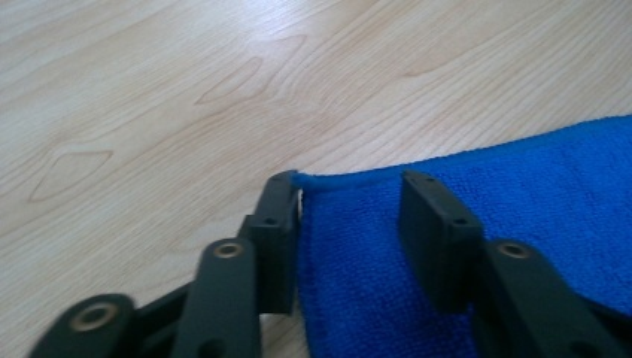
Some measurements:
Operator: What's the camera depth reading for the point at (427, 260)? Give it in metres. Number only.
Robot: 0.078
Operator: Does the gap between the lens and the point at (321, 221) exceed 0.21 metres?
Robot: No
Operator: Guess how far the point at (383, 252) is from the lens. Give it in metres. Number only.
Robot: 0.091
Operator: Can you tell me which is farther away, the point at (473, 234) or the point at (579, 152)?
Robot: point at (579, 152)
Operator: Give me the depth of the point at (46, 142). Give it in metres. Number only.
Robot: 0.126
